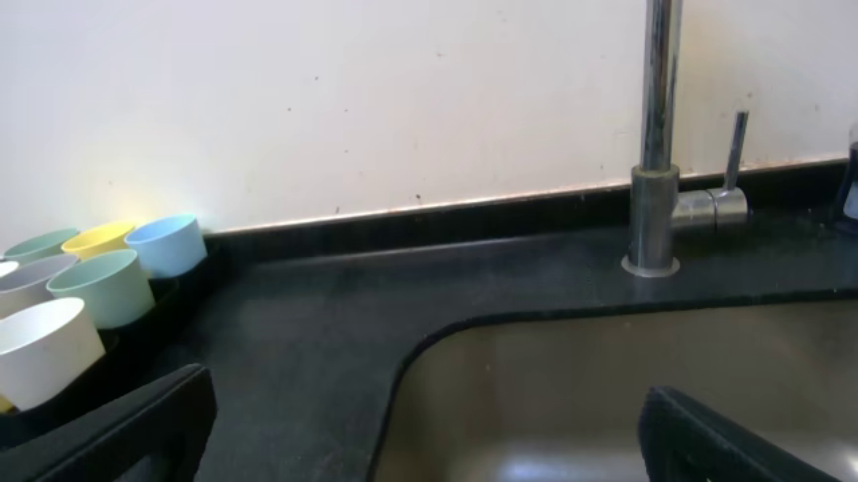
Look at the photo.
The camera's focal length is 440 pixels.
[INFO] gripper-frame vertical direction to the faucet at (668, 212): down
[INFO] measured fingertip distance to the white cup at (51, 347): 36.4 centimeters
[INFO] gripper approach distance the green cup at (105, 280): 25.9 centimeters
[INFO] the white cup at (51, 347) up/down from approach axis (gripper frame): down by 14.5 centimeters
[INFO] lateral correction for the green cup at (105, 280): left
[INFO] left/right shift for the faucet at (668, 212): right by 19.5 centimeters
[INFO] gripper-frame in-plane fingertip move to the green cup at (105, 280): left by 29.8 centimeters / down by 14.0 centimeters
